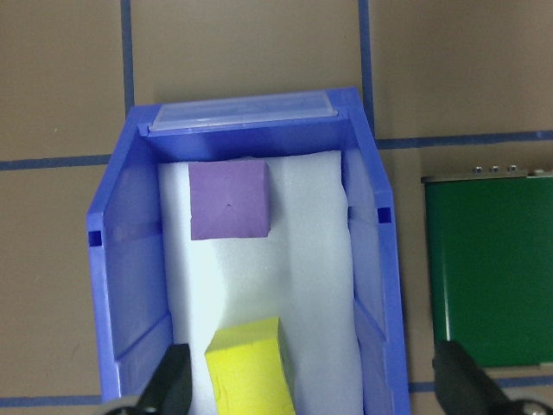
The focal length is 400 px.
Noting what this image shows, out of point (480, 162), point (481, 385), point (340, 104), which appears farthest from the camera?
point (480, 162)

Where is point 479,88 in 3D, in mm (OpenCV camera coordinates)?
(194, -116, 390)

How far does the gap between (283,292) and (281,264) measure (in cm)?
2.6

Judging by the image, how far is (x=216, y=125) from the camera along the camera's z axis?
0.331 m

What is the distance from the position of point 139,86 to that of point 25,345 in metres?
0.288

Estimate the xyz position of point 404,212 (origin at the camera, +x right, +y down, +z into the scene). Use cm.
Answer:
(12.2, 0.4, 39.2)

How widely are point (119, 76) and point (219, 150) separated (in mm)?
143

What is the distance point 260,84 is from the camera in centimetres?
39.7

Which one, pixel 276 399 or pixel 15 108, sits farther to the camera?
pixel 15 108

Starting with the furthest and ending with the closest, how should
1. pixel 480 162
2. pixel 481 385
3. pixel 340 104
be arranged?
pixel 480 162, pixel 340 104, pixel 481 385

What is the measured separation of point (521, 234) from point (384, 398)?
169 millimetres

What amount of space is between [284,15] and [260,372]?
12.99 inches

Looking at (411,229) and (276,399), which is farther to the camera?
(411,229)

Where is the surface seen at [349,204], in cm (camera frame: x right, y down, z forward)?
(6.1, -0.3, 35.2)

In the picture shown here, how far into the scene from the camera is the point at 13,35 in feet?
1.337

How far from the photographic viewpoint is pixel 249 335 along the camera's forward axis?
323 millimetres

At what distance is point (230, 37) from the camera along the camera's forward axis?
399mm

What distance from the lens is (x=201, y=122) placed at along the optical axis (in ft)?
1.080

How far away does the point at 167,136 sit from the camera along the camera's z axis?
1.095 ft

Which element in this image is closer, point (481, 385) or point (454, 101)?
point (481, 385)

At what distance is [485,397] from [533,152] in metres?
0.355

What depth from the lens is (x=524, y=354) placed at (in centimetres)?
31.7

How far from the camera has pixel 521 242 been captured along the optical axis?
319 mm
